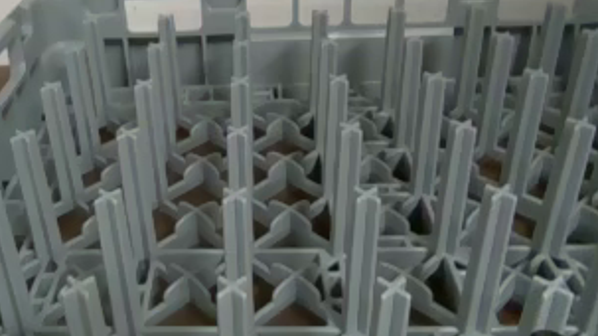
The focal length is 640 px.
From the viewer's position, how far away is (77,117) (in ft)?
1.404

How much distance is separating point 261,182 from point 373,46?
164 mm

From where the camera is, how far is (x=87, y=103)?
0.457 m

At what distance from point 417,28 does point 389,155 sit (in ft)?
0.435

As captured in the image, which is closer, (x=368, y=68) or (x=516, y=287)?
(x=516, y=287)

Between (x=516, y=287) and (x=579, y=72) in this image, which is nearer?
(x=516, y=287)

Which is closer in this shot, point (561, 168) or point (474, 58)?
point (561, 168)

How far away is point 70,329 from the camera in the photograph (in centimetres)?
21.8

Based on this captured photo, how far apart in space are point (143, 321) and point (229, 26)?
0.865 ft

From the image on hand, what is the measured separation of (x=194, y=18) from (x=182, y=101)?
70 mm

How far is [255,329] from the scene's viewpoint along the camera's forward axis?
30.2 centimetres

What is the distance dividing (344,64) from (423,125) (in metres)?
0.151

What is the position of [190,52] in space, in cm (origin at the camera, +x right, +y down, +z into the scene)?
(-8.7, -9.2, 49.8)

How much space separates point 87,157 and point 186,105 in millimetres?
93

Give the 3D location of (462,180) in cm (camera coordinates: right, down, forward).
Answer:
(7.9, 0.6, 32.8)

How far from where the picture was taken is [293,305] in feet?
1.059

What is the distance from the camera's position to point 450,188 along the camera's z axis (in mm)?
330

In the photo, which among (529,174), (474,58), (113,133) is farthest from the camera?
(474,58)

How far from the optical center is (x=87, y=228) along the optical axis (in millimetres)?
356

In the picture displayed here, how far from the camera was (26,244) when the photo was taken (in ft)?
1.136

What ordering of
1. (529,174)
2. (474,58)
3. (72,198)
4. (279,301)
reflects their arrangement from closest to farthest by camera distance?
(279,301)
(72,198)
(529,174)
(474,58)

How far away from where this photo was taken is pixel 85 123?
0.429 metres

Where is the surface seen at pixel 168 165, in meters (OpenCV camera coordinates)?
(-0.089, -0.002, 0.431)
